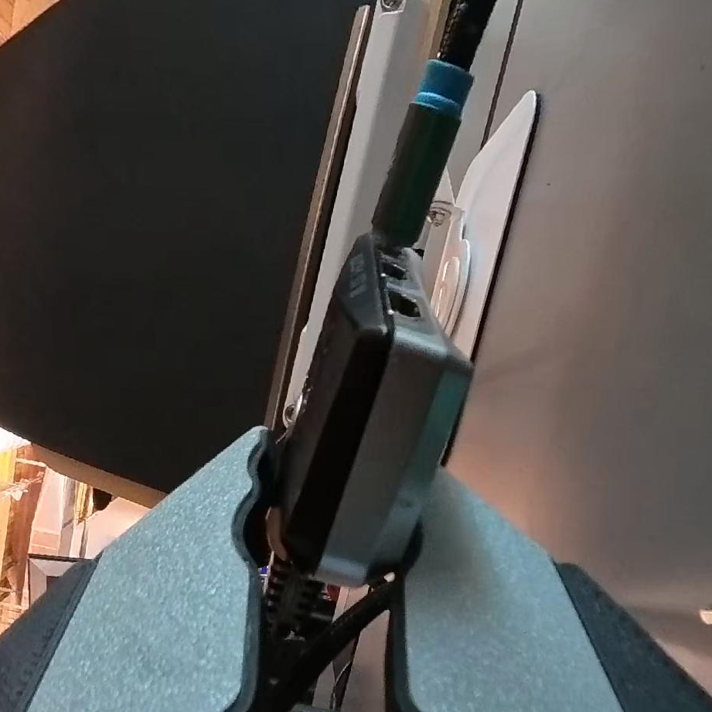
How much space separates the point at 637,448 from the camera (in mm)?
174

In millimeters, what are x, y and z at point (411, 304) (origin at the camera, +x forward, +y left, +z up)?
(104, -9, 7)

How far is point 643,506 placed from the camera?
161mm

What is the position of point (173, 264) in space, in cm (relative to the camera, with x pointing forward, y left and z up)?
(36.9, 10.4, 4.6)

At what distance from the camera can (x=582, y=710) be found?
0.214ft

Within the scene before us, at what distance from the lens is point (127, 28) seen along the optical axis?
41.8cm

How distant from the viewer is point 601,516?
179 millimetres

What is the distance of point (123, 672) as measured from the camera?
68 mm

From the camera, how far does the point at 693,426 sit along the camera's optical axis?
153mm

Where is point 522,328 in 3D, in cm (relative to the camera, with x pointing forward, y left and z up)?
(30.1, -7.6, 0.8)

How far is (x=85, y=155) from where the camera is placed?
429mm

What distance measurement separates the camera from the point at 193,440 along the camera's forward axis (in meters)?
0.339
